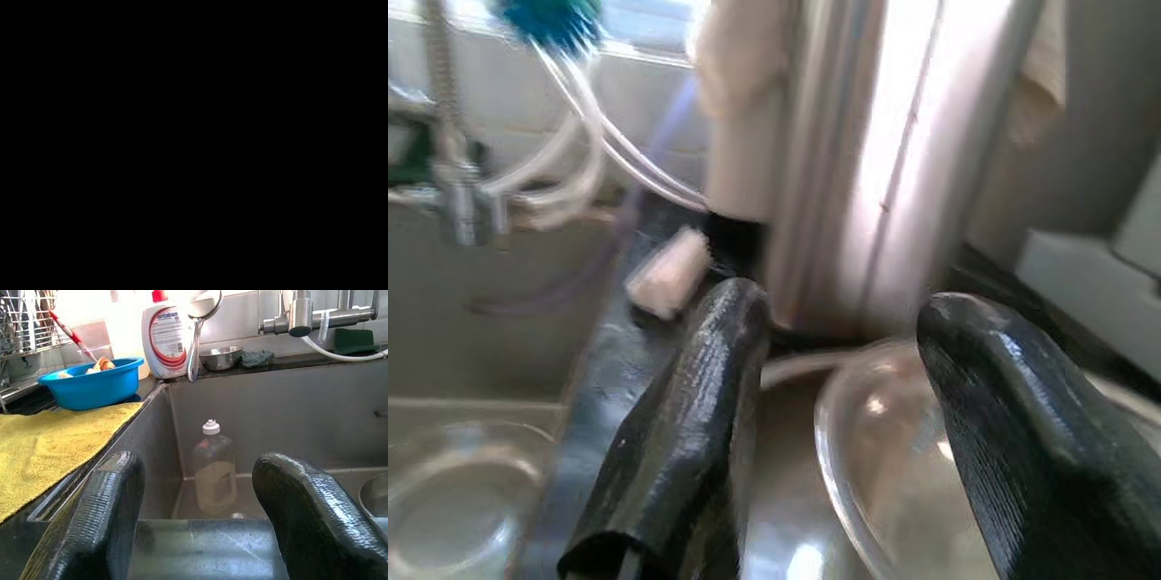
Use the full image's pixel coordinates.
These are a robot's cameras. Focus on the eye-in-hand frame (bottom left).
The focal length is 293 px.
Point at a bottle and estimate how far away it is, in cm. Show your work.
Pixel: (213, 467)
Opposite edges: (210, 419), (217, 514)
Size in the image = √((217 - 210)² + (514 - 419)²) = 95 px
True size ≈ 16.7 cm
Distance from the camera = focal length · true size / size in the image = 293 · 16.7 / 95 = 51.5 cm
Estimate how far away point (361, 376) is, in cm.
49.2
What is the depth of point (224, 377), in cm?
52.9
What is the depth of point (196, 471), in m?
0.500
